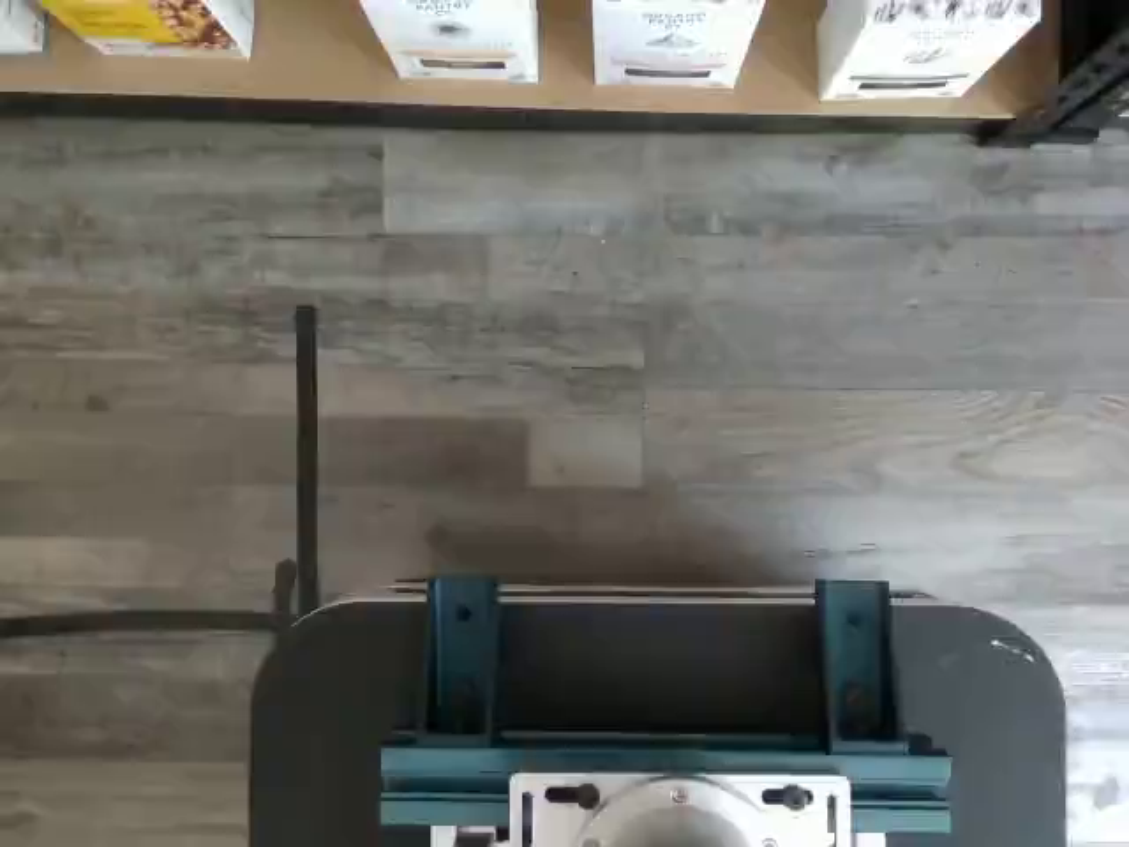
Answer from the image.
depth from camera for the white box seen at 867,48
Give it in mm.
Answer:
785 millimetres
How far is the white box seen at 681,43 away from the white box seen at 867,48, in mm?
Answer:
136 millimetres
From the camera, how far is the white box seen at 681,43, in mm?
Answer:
810 millimetres
